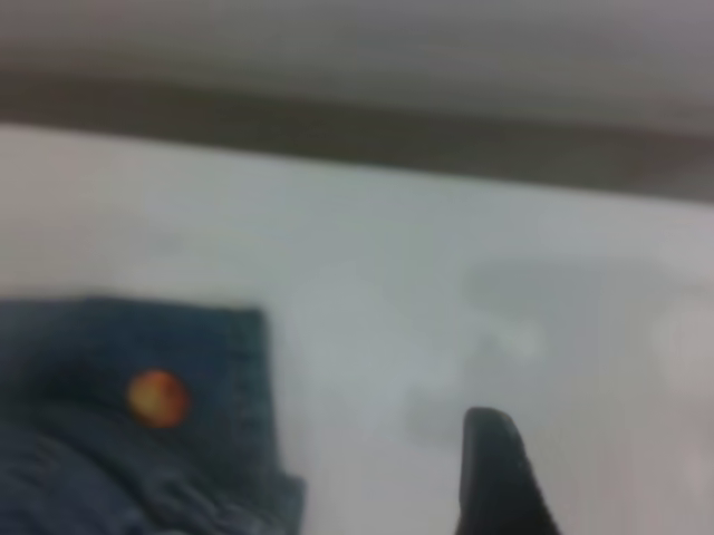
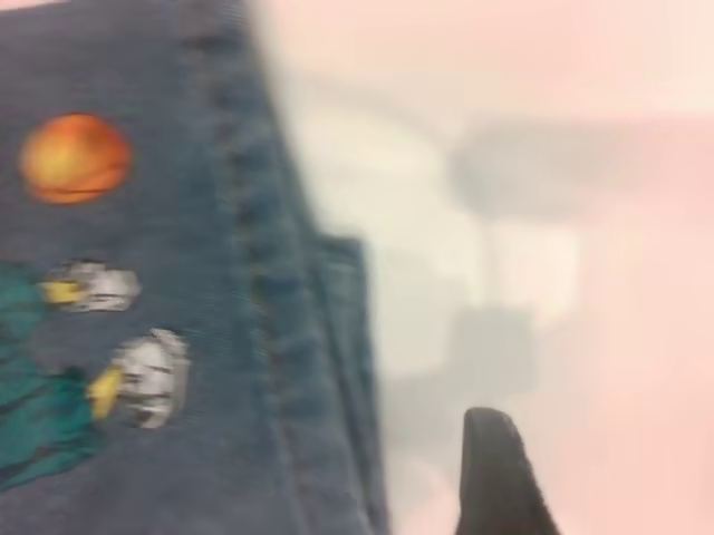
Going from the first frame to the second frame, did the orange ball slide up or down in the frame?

up

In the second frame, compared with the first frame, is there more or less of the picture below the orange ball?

more

